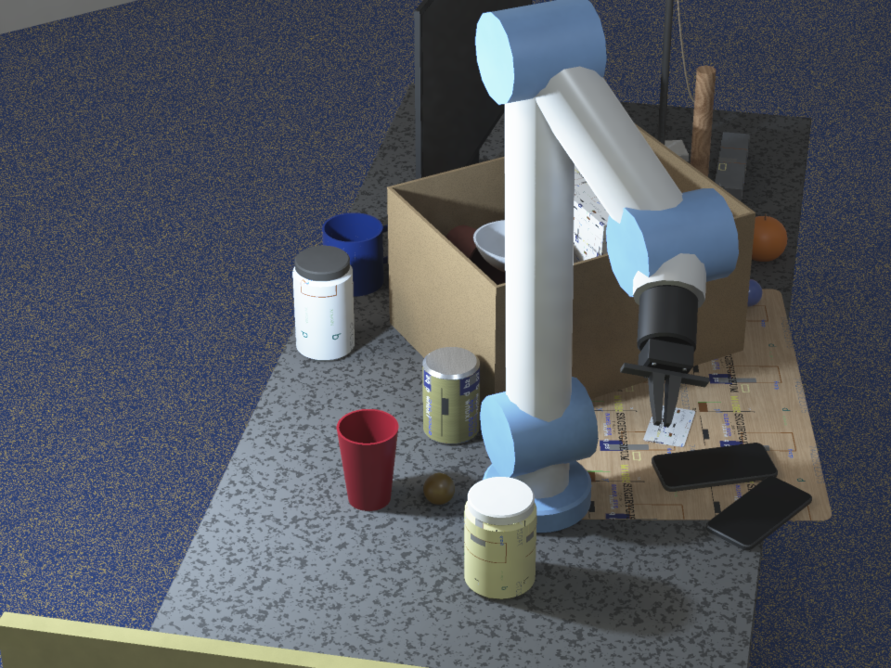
camera range to the phone at (758, 513) - 2.63 m.
camera range to the cup at (368, 456) - 2.59 m.
camera range to point (758, 495) - 2.66 m.
camera range to the jar at (324, 303) - 2.88 m.
camera range to point (397, 301) - 2.97 m.
